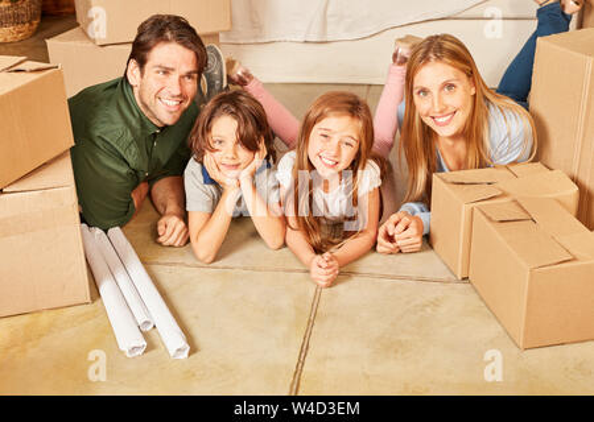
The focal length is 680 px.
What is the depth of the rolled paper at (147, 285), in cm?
149.6
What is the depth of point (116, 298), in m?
1.48
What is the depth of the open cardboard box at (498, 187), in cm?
158.4
